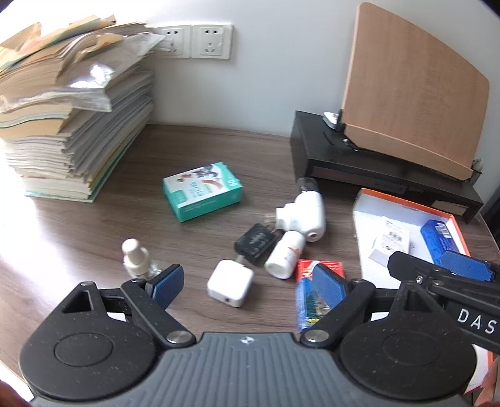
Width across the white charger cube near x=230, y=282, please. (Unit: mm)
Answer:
The real width of the white charger cube near x=230, y=282 is roughly 43 millimeters.
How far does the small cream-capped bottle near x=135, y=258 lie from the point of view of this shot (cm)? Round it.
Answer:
The range from the camera to the small cream-capped bottle near x=135, y=258 is 21 centimeters.
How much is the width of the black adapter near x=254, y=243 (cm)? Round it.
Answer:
Measured across, the black adapter near x=254, y=243 comes to 5 centimeters.
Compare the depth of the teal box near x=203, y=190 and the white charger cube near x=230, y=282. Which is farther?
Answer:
When the teal box near x=203, y=190 and the white charger cube near x=230, y=282 are compared by camera distance, the farther is the teal box.
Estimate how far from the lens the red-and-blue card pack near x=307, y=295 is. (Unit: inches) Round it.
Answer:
Along the camera's viewing axis, the red-and-blue card pack near x=307, y=295 is 10 inches out.
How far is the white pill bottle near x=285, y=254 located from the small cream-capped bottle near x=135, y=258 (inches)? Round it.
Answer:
The straight-line distance between the white pill bottle near x=285, y=254 and the small cream-capped bottle near x=135, y=258 is 7 inches.
